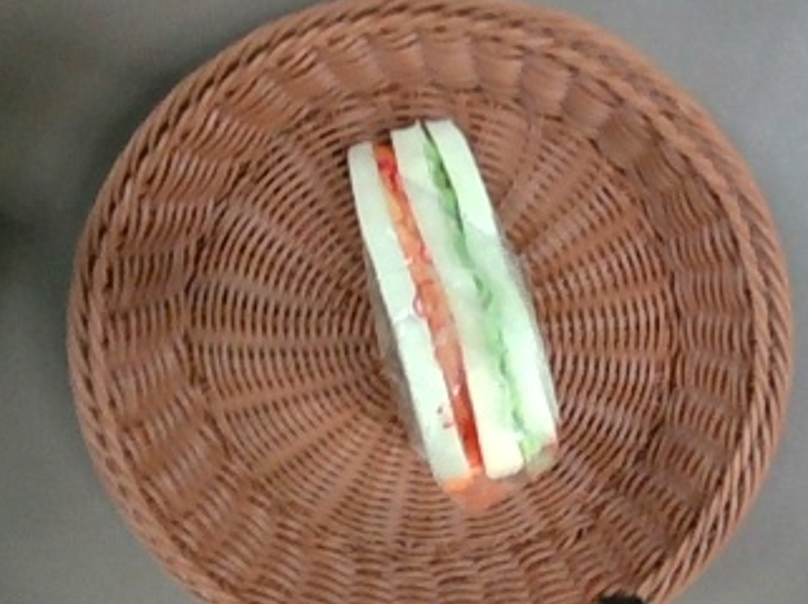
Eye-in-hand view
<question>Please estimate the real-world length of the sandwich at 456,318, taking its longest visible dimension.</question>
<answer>146 mm.</answer>
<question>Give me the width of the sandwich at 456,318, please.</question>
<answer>54 mm.</answer>
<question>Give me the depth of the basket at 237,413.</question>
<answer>450 mm.</answer>
